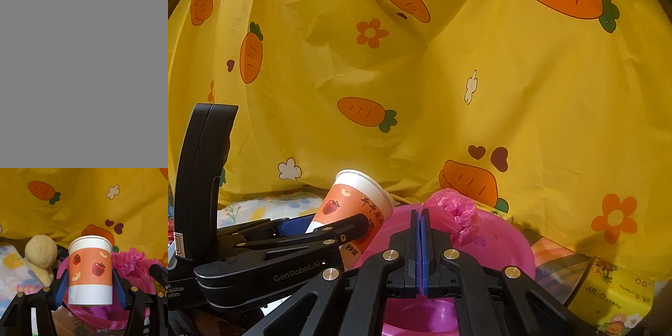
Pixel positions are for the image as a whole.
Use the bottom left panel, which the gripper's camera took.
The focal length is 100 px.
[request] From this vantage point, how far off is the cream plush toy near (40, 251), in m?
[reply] Looks like 0.317 meters.
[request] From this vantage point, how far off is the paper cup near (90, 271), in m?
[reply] Looks like 0.097 meters.
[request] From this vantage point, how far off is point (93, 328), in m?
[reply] Looks like 0.153 meters.
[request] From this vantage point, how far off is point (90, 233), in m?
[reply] Looks like 0.419 meters.
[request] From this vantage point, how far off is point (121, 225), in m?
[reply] Looks like 0.351 meters.
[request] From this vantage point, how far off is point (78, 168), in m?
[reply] Looks like 0.312 meters.
